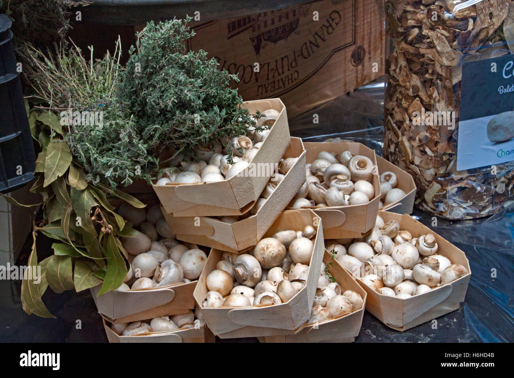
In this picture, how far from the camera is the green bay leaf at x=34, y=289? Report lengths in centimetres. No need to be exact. That's 93 cm.
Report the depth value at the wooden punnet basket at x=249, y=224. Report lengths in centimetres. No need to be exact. I'd estimate 96 cm.
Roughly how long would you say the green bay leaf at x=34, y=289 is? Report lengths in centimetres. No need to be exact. 10 cm, roughly.
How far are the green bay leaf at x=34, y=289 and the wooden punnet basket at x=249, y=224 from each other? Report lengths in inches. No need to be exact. About 11 in, straight-line.
